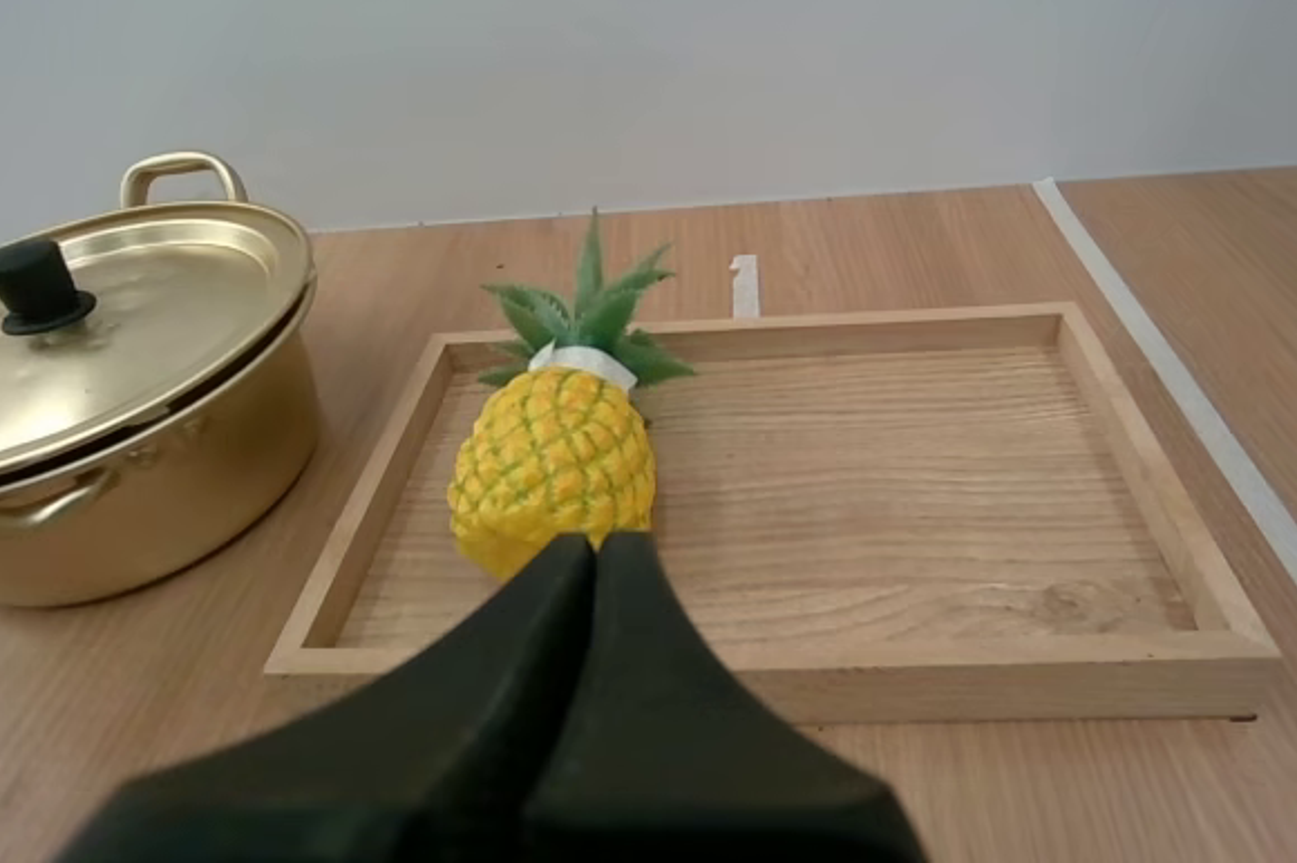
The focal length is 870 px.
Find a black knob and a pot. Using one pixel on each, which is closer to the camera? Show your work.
Black knob: at (30, 276), depth ≈ 28.0 cm
Pot: at (148, 416), depth ≈ 25.3 cm
Depths: 25.3 < 28.0
Closer to the camera: pot
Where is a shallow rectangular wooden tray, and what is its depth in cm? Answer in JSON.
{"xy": [929, 517], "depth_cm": 27.8}
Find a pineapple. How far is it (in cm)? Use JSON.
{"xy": [555, 459], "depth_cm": 23.4}
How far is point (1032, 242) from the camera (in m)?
0.427
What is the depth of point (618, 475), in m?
0.241
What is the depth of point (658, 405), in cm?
33.6
